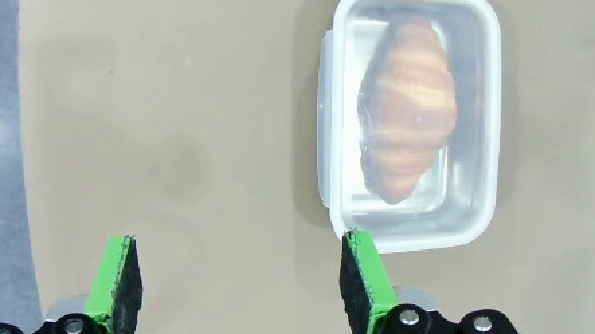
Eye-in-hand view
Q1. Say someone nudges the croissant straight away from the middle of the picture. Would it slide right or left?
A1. Right.

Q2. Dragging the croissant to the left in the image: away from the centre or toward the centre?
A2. Toward the centre.

